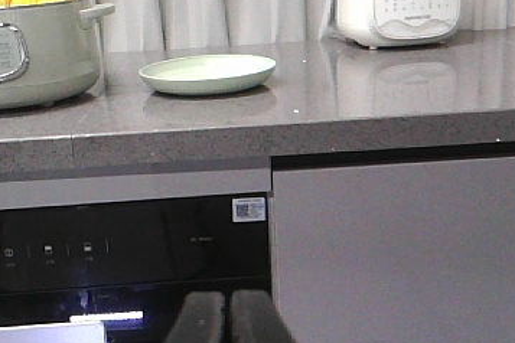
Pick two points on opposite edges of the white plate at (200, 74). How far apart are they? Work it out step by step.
Real size ≈ 17.6 cm
Opposite edges: (142, 78), (272, 71)
Apparent size = √((272 - 142)² + (78 - 71)²) = 130 px
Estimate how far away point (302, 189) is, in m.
0.842
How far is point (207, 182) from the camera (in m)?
0.840
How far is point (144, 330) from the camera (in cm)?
90.2
